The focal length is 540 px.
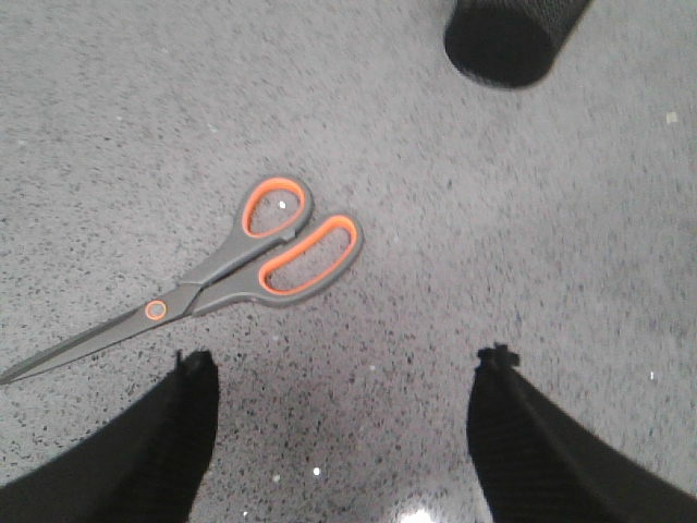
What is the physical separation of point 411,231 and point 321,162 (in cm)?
7.2

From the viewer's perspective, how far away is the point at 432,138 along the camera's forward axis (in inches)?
14.07

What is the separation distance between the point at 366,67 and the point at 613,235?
19.8cm

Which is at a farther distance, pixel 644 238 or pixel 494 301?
pixel 644 238

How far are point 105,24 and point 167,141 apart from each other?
104 mm

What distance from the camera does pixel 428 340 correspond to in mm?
301

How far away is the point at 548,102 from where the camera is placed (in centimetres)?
38.0

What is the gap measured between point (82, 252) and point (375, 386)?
0.178m

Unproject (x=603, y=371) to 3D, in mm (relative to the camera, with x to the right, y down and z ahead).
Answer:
(143, 74, 305)

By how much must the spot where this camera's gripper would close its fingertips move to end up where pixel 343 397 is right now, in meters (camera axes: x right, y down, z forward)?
(-0.003, 0.050, 0.167)

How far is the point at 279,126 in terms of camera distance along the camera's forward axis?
0.349m

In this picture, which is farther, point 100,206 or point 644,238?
point 644,238

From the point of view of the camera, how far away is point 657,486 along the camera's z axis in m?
0.070

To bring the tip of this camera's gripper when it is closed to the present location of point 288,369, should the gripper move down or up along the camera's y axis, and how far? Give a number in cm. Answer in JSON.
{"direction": "down", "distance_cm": 3.6}

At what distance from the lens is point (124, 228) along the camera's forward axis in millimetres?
309

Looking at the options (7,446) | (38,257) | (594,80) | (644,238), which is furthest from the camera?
(594,80)

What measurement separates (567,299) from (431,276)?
82 millimetres

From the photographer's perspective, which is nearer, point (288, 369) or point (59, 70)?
point (288, 369)

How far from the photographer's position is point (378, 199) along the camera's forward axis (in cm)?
33.5

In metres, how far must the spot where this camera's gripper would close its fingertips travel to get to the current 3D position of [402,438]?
0.178

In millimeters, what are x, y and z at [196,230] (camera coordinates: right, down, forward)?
(-89, -5, 314)

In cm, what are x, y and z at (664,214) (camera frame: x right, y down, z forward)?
(20.5, -1.7, 35.2)

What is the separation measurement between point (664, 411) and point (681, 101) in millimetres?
226

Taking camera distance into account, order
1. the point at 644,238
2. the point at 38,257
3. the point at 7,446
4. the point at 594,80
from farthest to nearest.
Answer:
the point at 594,80, the point at 644,238, the point at 38,257, the point at 7,446

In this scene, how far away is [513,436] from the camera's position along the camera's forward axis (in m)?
0.093

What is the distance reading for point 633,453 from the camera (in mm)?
288

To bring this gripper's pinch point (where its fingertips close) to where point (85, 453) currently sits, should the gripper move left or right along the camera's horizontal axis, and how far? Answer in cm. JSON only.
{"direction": "left", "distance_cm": 3.6}
